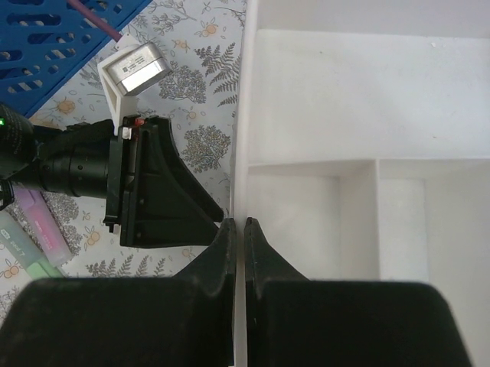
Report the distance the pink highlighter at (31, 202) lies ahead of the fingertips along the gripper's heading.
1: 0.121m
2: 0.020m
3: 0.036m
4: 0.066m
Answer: 1
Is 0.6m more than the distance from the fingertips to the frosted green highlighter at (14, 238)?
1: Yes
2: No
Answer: 1
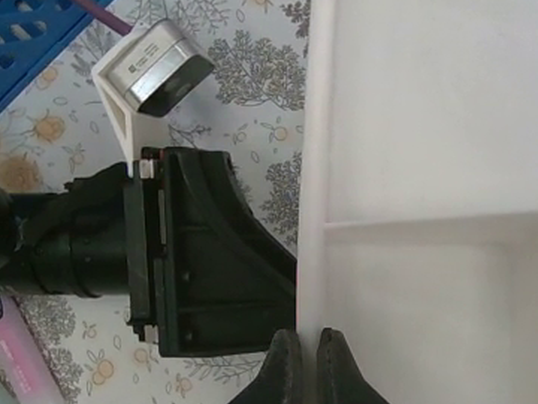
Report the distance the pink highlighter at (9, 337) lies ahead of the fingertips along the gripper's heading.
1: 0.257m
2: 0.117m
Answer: 2
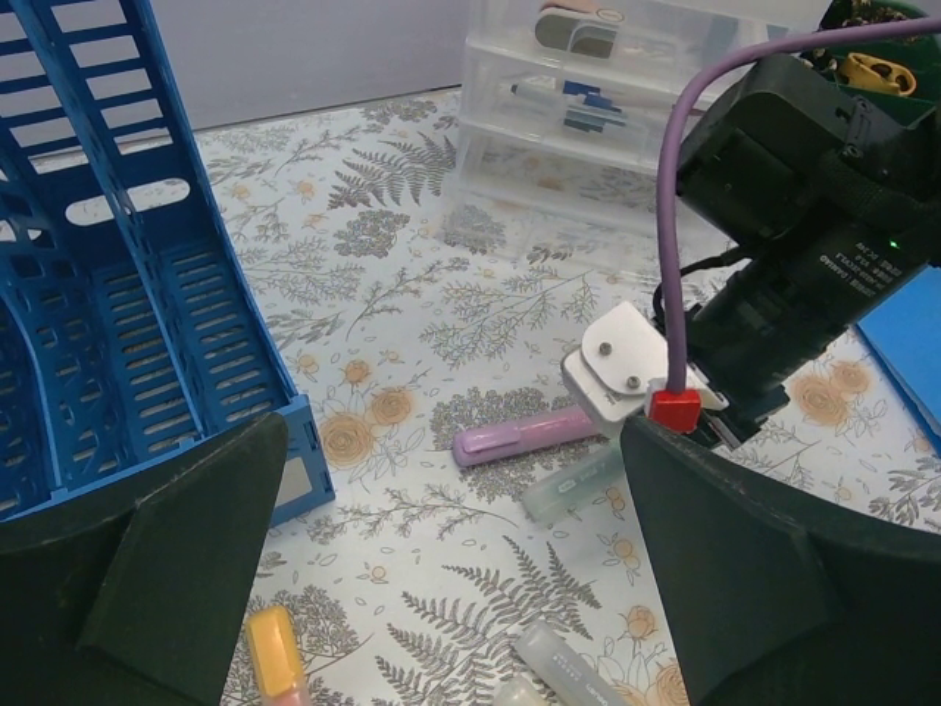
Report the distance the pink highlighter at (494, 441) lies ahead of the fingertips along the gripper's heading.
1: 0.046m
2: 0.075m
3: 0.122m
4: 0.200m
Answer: 3
